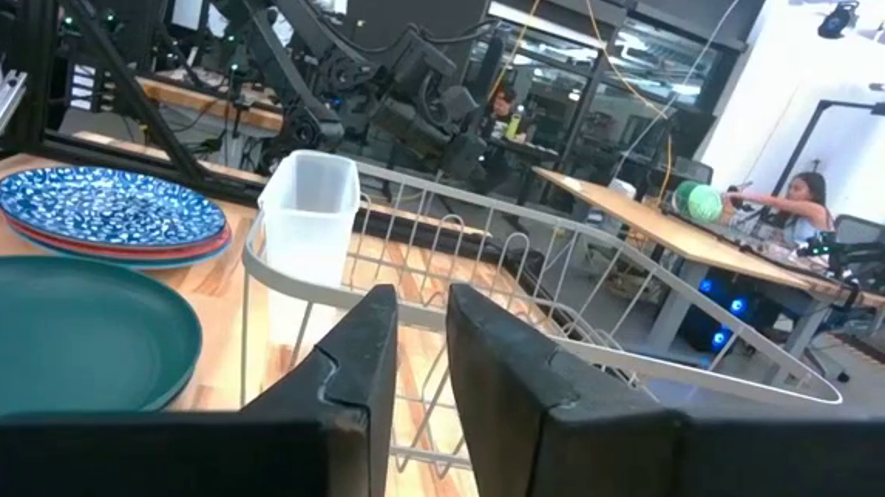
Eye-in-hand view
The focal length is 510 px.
Determine which is closer to the fingertips between the white holder at (309, 216) and the red-rimmed plate at (159, 253).
A) the white holder B) the red-rimmed plate
Answer: A
